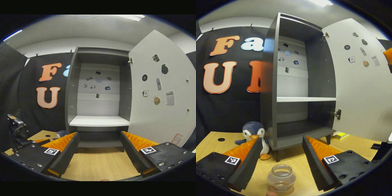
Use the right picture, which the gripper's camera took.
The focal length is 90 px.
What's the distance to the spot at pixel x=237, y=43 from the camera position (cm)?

About 56 cm.

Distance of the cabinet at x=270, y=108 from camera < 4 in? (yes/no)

No.

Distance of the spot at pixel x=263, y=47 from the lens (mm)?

About 690 mm.

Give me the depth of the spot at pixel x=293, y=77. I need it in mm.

About 624 mm.

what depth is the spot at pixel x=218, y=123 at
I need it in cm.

About 48 cm.

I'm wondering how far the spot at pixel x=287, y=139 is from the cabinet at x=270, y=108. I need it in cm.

About 18 cm.

